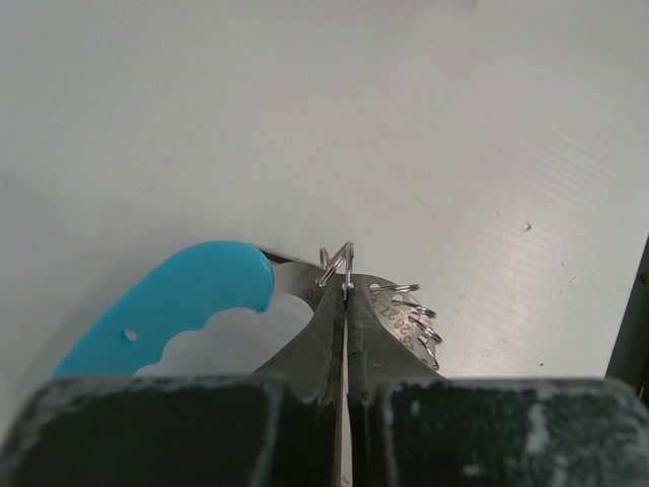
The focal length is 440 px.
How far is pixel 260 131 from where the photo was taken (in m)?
0.235

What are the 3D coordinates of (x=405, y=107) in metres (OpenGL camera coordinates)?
(0.046, 0.076, -0.244)

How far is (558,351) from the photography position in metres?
0.224

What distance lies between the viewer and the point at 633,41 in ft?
0.870

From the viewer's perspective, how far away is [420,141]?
0.240 m

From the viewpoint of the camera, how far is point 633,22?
10.55 inches

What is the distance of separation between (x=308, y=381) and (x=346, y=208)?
0.163 m

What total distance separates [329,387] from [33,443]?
1.79 inches

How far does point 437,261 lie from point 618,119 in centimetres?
14.8

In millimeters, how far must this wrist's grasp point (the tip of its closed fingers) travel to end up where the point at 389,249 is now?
84

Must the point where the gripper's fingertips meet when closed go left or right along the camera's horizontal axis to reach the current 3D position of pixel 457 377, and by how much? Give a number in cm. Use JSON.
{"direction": "right", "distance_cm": 6.0}

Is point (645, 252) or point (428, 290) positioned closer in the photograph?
point (428, 290)

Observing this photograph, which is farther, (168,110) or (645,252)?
(645,252)

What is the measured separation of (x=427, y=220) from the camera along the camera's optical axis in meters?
0.232

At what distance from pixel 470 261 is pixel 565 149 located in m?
0.092

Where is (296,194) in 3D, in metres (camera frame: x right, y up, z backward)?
(-0.014, 0.025, -0.229)

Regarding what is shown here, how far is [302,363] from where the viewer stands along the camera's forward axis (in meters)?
0.083

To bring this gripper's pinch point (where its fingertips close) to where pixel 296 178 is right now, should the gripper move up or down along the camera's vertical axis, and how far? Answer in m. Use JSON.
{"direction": "up", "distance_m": 0.053}

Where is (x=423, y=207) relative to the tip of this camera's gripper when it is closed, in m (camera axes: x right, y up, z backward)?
(0.046, 0.038, -0.084)

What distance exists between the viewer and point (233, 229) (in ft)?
0.733

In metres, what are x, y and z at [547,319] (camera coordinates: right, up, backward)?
(0.120, -0.041, -0.227)

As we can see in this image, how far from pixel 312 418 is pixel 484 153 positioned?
228 millimetres

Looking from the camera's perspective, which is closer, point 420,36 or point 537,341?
point 537,341

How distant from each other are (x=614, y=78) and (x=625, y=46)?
26 mm

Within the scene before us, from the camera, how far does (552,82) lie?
0.835 ft
